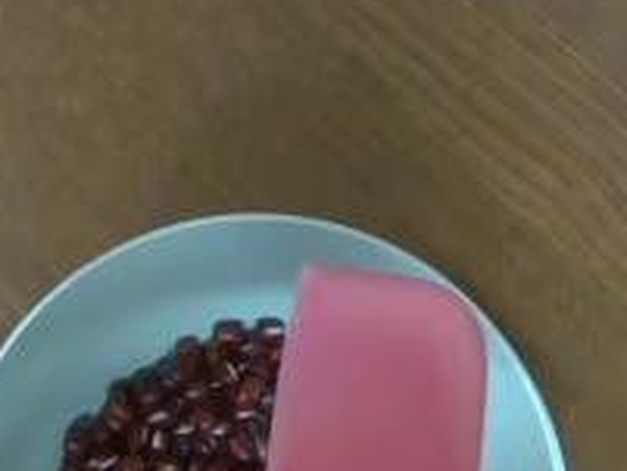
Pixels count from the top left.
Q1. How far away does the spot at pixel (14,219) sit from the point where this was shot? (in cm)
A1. 30.5

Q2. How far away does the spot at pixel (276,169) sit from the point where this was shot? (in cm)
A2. 31.5

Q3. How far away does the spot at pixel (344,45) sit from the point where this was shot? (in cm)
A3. 33.4

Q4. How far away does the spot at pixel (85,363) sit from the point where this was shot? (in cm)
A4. 22.4

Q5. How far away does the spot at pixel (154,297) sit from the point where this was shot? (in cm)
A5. 22.6

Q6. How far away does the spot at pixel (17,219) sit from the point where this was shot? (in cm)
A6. 30.5

